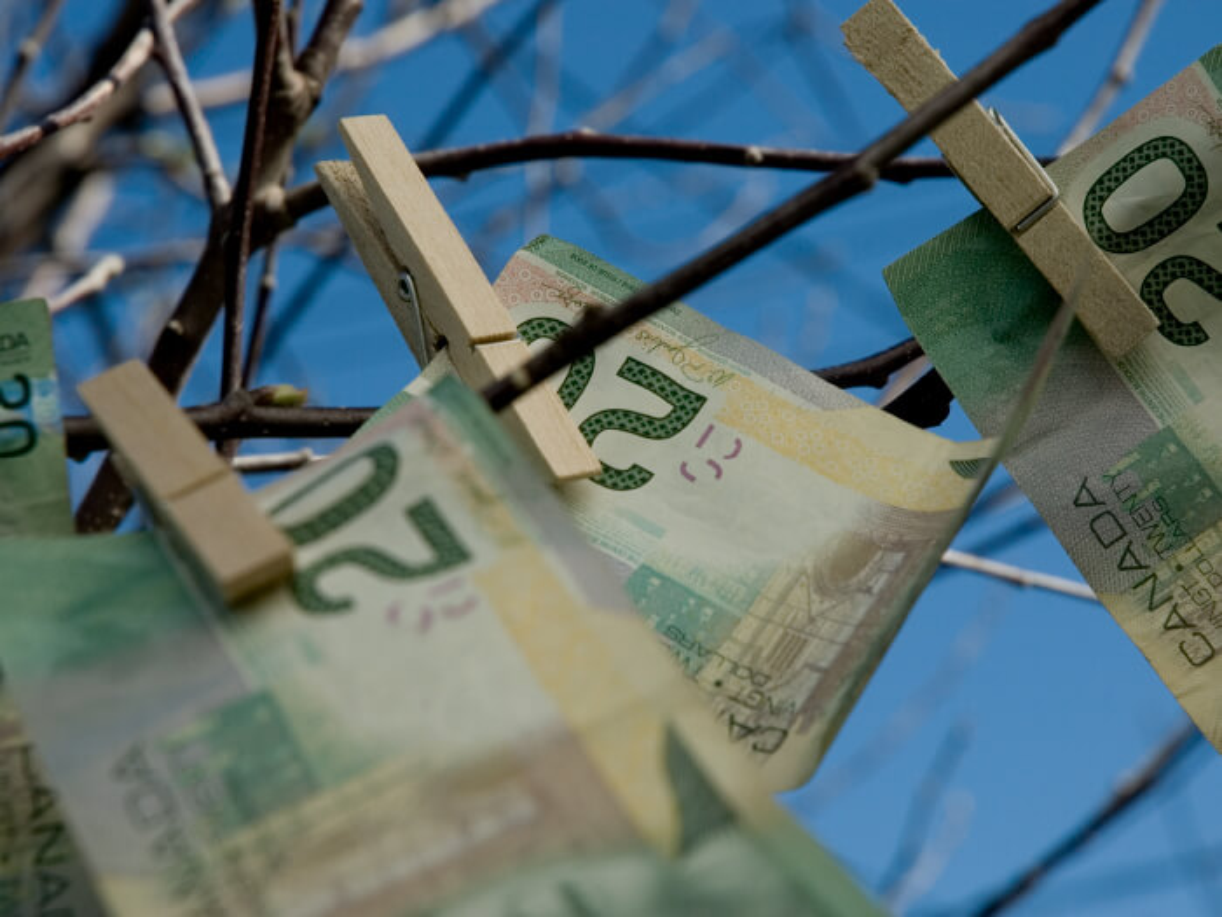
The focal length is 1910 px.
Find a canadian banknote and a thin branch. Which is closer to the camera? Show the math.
Canadian banknote: at (744, 503), depth ≈ 28.4 cm
Thin branch: at (624, 151), depth ≈ 39.4 cm
Comparison: 28.4 < 39.4
Closer: canadian banknote
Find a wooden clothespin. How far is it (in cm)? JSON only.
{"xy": [440, 283], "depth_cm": 28.8}
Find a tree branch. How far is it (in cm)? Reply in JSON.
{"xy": [238, 421], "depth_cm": 33.3}
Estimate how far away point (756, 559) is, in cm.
27.7
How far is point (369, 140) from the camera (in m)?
0.30
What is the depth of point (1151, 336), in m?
0.30
